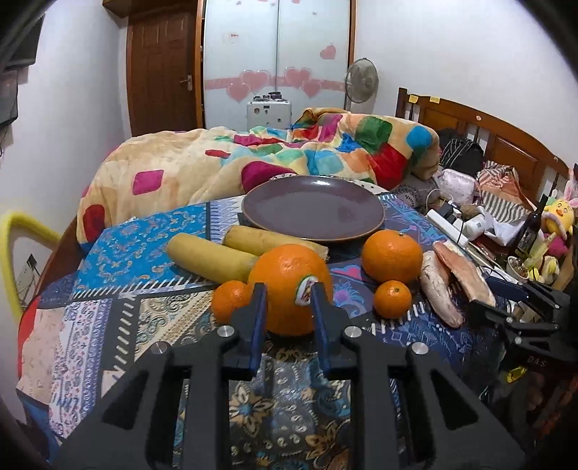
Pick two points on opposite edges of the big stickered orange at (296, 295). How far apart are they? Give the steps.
Real size ≈ 6.3 cm
Edge pixels: (276, 247), (311, 331)
Size in the image = √((311 - 276)² + (331 - 247)²) = 91 px
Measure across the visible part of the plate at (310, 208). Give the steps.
Real size ≈ 19.1 cm
Edge pixels: (242, 201), (383, 215)
Size in the image = √((383 - 242)² + (215 - 201)²) = 142 px
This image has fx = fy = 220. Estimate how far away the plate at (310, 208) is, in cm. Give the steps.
Distance from the camera = focal length × real size / size in the image = 220 × 19.1 / 142 = 29.6 cm
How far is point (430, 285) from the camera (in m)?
0.175
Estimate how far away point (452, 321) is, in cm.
14.8
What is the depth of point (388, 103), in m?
1.539
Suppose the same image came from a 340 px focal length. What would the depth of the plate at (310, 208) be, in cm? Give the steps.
Distance from the camera = focal length × real size / size in the image = 340 × 19.1 / 142 = 45.7 cm
